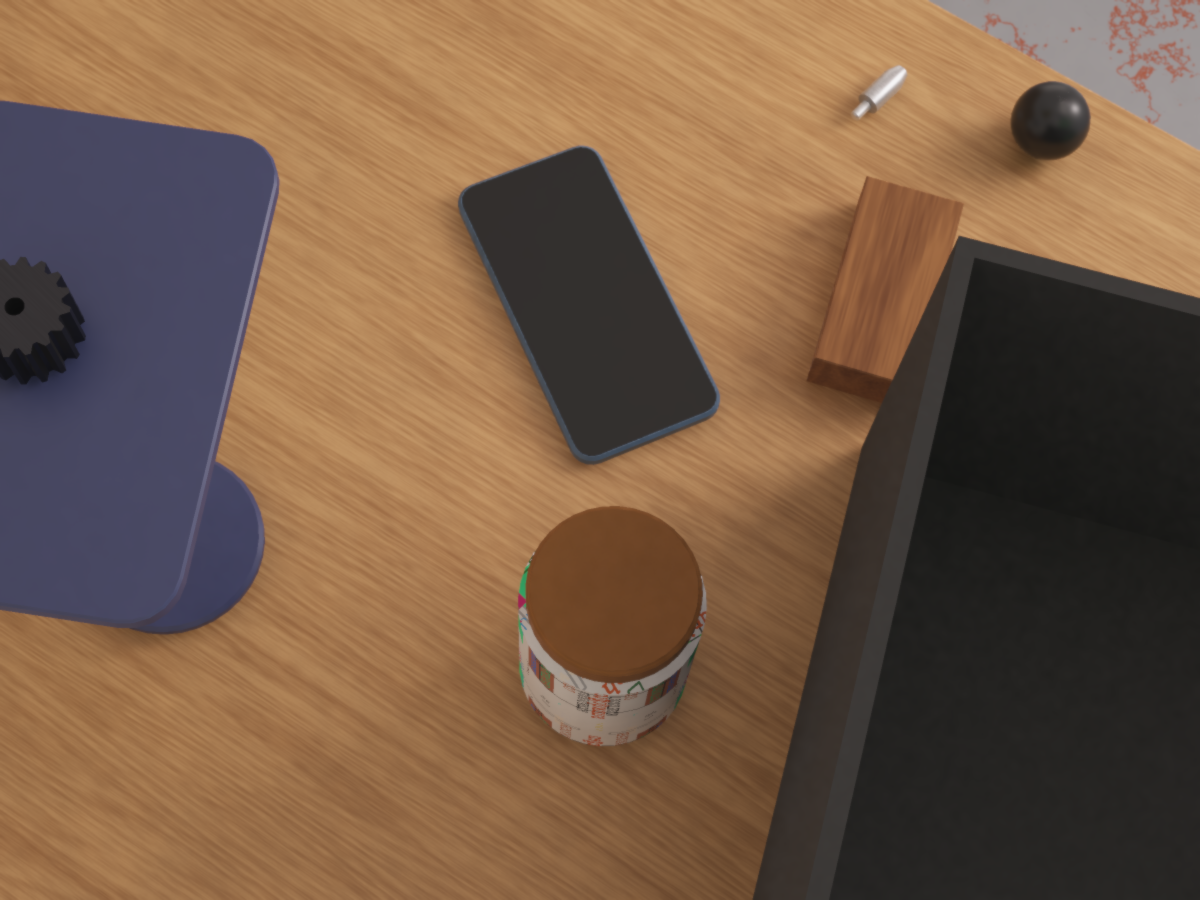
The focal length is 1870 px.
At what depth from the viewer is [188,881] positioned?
81.9 cm

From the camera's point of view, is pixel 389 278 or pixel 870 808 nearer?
pixel 870 808

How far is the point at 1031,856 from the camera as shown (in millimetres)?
832

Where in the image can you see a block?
(882, 286)

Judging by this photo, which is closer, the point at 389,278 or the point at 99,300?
the point at 99,300

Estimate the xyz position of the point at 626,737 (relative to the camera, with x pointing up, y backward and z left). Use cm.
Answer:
(-12.8, -82.9, -1.2)

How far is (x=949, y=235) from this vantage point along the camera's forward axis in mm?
915

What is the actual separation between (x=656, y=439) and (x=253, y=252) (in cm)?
27.5

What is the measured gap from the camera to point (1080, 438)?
2.662 ft

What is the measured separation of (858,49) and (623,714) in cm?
40.0

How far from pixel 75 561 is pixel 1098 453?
0.440m

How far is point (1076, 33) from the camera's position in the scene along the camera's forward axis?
2098 millimetres

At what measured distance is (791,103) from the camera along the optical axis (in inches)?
38.24

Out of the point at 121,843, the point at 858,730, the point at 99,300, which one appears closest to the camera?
the point at 858,730

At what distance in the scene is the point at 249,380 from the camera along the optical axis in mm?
905

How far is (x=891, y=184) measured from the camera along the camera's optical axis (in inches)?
36.37

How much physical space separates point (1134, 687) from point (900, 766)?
0.384 feet

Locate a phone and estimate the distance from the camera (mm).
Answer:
[588,305], 916 mm

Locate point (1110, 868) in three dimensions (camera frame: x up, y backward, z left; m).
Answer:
(-0.186, -0.832, -0.227)
